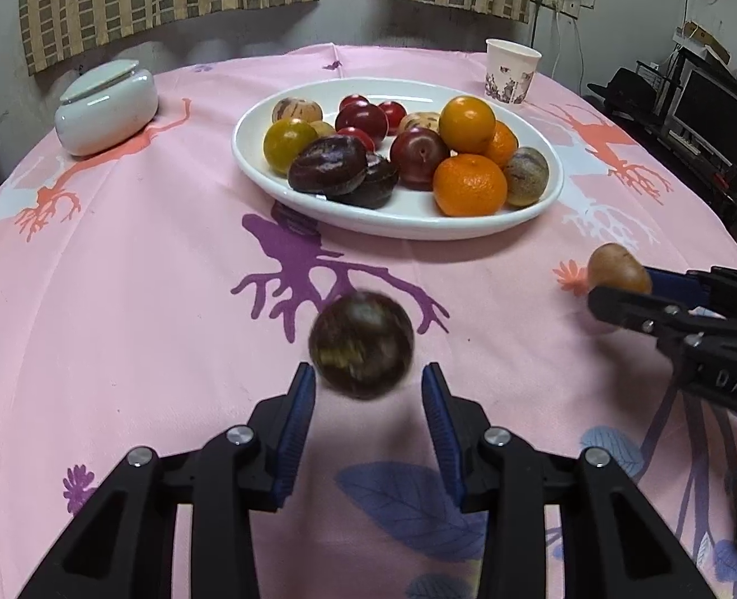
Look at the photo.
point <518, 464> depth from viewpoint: 7 centimeters.
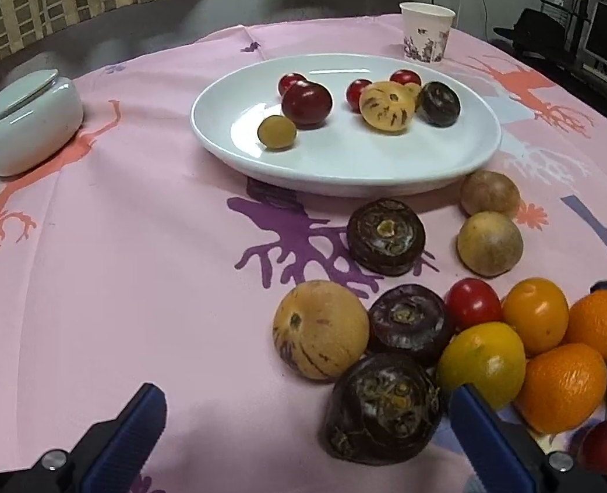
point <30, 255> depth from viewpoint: 21 centimeters.
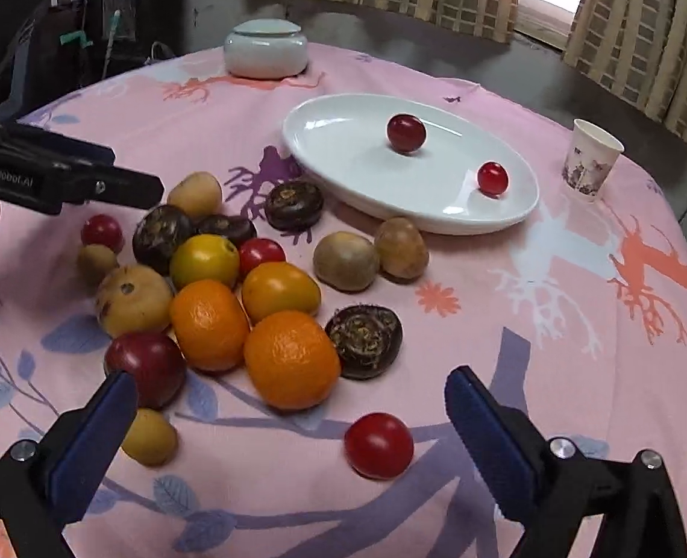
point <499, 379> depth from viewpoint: 20 centimeters.
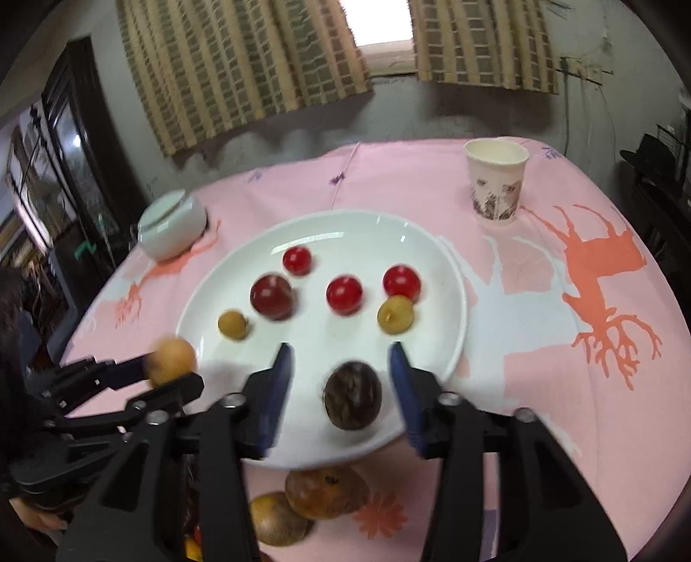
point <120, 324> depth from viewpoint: 30 centimeters.
